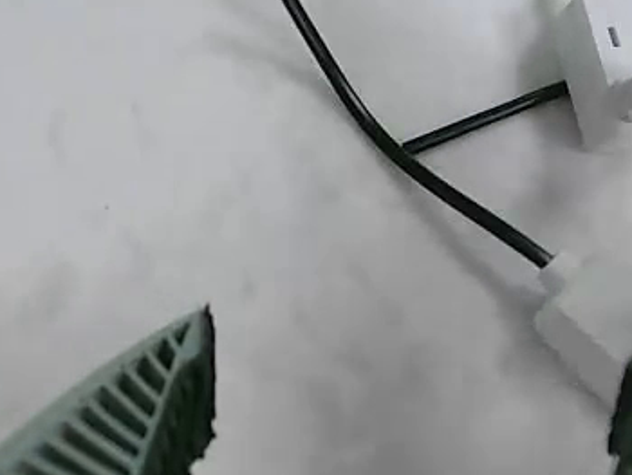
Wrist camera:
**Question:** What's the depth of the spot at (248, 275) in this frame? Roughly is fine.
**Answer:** about 8 in

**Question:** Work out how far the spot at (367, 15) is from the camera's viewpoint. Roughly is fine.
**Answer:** about 9 in

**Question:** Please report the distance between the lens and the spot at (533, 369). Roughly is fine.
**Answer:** about 9 in

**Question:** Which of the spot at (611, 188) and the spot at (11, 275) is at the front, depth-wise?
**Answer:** the spot at (11, 275)

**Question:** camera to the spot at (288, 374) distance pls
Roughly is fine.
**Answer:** about 8 in

